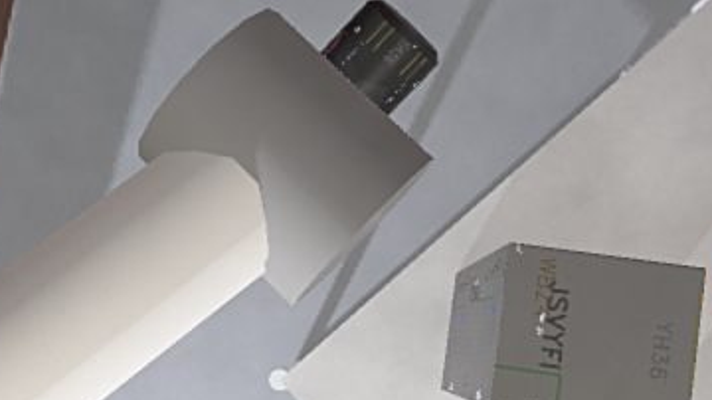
If you stretched a string from the spot at 313,159 straight to the box at 576,337, how long would it be? Roughly is fine.
My estimate is 15 centimetres.
I need to know if the box at 576,337 is closer than 100 centimetres to the camera. (yes/no)
yes
Estimate the distance from the camera to the spot at 358,274. Roughly is fine.
Roughly 112 centimetres.
dist the spot at 358,274 to the spot at 711,34? Roughly is fine.
approx 49 centimetres
